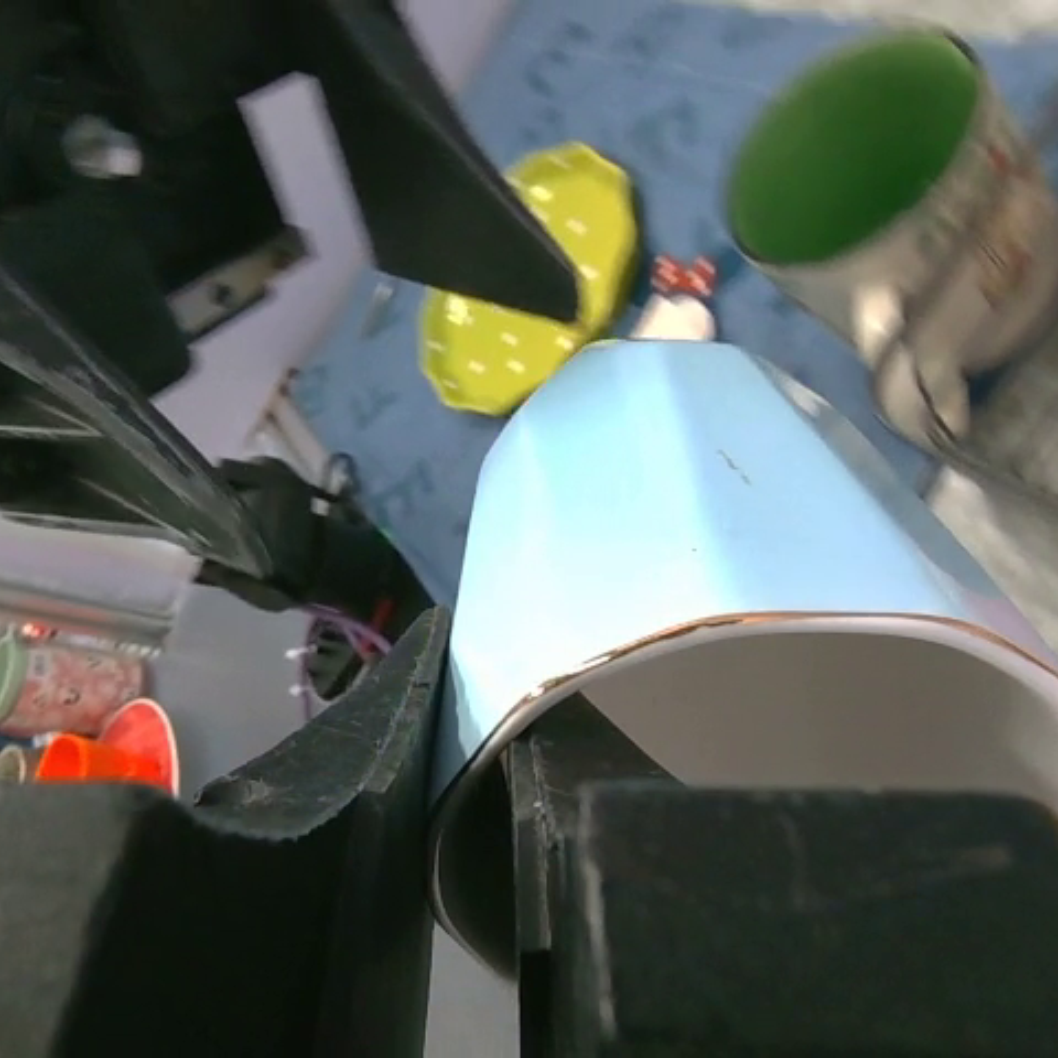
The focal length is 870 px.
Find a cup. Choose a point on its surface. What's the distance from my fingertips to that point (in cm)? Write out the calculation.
Where the fingertips would meet: pixel (479, 631), depth ≈ 14.9 cm
Cup: pixel (887, 170), depth ≈ 38.5 cm
Forward = object depth - fingertip depth = 38.5 - 14.9 = 23.6 cm
Right of the fingertips ≈ 17.4 cm
Down from the fingertips ≈ -17.6 cm
Total distance = sqrt(forward^2 + right^2 + down^2) = sqrt(23.6^2 + 17.4^2 + (-17.6)^2) = 34.2 cm
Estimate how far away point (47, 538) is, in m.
0.795
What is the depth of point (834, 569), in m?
0.093
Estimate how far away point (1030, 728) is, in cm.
11.0
